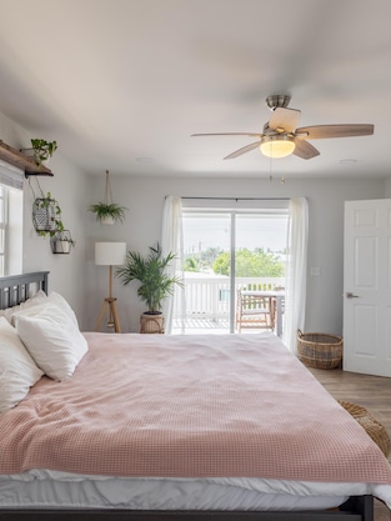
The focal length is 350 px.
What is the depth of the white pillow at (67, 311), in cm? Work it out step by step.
Edge pixels: (48, 294), (78, 325)
Physical span ~ 36.2 cm
Span in pixels = sqrt((78 - 48)**2 + (325 - 294)**2) = 43 px
Distance from the camera = focal length * physical span / span in pixels = 350 * 36.2 / 43 = 294.7 cm
